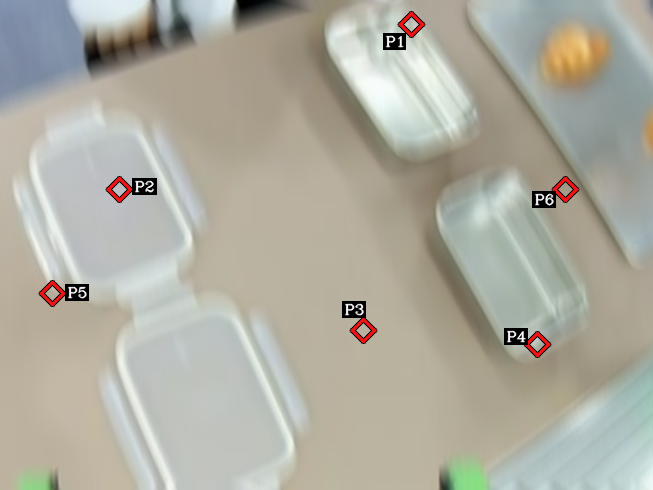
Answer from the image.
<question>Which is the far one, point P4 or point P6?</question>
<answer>Point P6</answer>
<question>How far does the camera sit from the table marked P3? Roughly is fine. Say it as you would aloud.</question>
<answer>Seventy centimetres</answer>
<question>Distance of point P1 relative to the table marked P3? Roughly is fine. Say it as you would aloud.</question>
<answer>Thirty-eight centimetres</answer>
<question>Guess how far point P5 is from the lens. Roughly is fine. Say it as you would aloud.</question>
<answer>Sixty-three centimetres</answer>
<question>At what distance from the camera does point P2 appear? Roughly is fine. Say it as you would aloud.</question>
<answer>Sixty-eight centimetres</answer>
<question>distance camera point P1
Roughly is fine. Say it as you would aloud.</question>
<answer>Eighty centimetres</answer>
